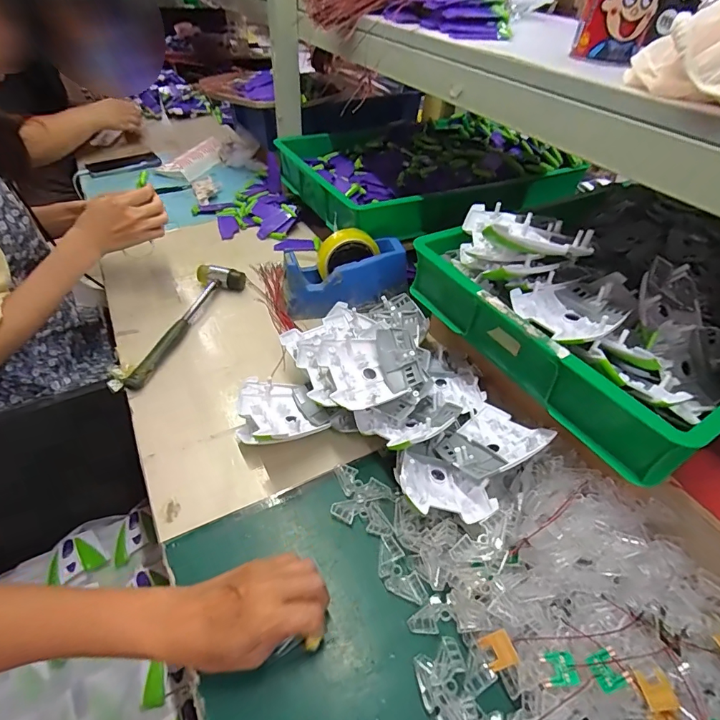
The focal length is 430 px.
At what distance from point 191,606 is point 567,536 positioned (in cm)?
33.3

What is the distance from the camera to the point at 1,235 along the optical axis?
22.57 inches

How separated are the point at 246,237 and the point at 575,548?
77.8 cm

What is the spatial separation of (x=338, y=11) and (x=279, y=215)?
0.360 meters

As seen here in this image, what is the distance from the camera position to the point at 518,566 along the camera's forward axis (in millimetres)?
404

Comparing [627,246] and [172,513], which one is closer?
[172,513]

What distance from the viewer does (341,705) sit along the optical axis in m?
0.342

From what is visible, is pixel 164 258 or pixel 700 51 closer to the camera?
pixel 700 51

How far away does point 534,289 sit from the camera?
18.65 inches

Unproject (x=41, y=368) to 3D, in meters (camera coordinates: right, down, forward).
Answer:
(-0.492, 0.013, 0.659)

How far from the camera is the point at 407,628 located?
1.252 ft

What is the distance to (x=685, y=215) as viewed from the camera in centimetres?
60.2

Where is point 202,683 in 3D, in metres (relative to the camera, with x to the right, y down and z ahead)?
(-0.128, 0.263, 0.346)

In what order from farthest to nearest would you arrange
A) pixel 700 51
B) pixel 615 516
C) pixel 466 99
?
pixel 466 99
pixel 615 516
pixel 700 51

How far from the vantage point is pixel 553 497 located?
1.436 ft

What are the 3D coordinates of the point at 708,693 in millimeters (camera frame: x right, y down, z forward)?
(277, 265, 338)

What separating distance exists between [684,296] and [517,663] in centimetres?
43.5

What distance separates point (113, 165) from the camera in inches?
44.15

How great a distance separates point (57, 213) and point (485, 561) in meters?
0.837

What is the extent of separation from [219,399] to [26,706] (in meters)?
0.503

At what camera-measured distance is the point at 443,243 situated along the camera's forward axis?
55.2 cm

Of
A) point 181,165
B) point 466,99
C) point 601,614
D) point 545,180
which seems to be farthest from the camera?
point 181,165

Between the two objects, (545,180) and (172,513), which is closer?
(172,513)
